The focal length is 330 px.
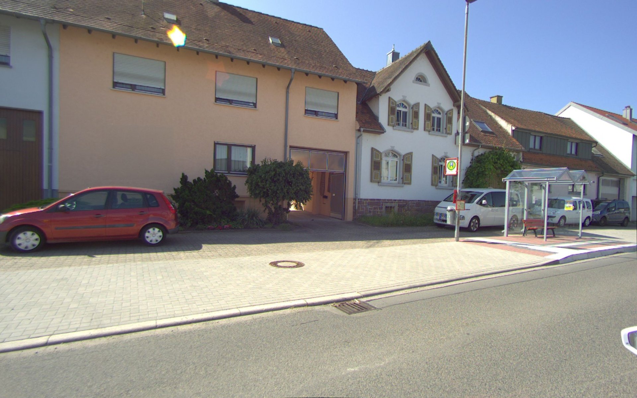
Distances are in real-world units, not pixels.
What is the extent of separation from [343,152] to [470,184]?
8.14 meters

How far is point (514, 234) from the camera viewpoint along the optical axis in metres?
13.5

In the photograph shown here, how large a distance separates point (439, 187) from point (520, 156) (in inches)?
283

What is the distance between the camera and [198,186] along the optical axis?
1160 cm

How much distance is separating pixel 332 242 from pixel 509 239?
6661 mm

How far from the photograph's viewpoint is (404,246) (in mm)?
9844

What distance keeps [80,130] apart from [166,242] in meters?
6.36

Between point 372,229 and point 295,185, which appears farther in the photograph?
point 372,229

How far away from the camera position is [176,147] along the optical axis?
13090 mm

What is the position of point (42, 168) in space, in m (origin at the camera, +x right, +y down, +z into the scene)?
(-9.67, -1.10, 11.33)

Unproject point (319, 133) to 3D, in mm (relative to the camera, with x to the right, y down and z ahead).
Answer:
(-58, -3132, 15690)

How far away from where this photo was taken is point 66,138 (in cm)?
1160

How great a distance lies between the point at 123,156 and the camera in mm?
12813

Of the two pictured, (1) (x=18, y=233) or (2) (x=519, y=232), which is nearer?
(1) (x=18, y=233)

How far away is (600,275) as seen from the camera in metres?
7.07

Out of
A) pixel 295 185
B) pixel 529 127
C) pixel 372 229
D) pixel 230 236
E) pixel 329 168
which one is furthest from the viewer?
pixel 529 127

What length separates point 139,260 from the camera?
691 centimetres

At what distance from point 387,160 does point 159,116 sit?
11121mm

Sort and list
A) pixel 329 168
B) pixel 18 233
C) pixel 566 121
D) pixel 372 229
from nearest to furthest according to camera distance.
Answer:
1. pixel 18 233
2. pixel 372 229
3. pixel 329 168
4. pixel 566 121

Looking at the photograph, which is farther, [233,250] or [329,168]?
[329,168]

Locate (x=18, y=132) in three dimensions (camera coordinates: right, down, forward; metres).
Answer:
(-10.47, -2.28, 11.29)

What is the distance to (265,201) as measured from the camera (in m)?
13.2

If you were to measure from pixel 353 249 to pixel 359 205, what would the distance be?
7.78m
